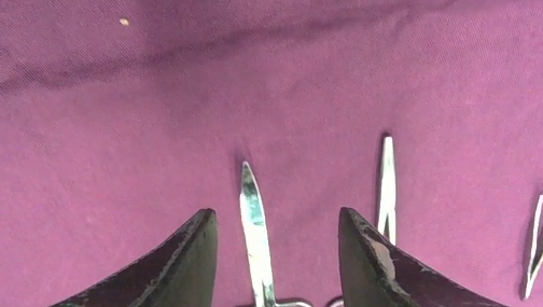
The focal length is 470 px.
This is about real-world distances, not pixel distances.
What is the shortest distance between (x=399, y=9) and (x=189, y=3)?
0.236ft

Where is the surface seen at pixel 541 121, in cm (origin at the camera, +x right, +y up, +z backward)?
(11.9, 1.4, -20.1)

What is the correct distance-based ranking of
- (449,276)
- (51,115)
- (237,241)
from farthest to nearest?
(449,276) → (237,241) → (51,115)

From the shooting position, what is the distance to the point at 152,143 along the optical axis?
0.604 ft

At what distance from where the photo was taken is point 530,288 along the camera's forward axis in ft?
0.908

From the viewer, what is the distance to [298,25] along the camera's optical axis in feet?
0.530

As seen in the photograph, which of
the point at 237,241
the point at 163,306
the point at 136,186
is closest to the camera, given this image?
the point at 163,306

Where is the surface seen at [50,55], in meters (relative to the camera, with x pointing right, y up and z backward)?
(-0.074, 0.033, -0.158)

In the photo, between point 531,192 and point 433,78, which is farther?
point 531,192

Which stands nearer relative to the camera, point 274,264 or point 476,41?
point 476,41

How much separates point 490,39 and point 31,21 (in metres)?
0.161

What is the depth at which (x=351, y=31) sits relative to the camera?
165 mm

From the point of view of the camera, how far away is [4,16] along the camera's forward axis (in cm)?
14.8

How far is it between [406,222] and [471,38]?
0.098 meters

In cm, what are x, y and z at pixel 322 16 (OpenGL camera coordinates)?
(1.8, 4.7, -16.1)

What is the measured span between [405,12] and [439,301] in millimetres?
116

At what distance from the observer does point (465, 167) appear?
0.699ft

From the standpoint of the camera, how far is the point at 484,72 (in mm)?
182

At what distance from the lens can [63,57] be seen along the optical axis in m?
0.159

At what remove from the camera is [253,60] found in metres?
0.167

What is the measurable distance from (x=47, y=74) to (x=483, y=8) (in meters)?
0.155

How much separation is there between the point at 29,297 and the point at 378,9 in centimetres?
21.0

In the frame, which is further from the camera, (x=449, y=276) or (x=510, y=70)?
(x=449, y=276)
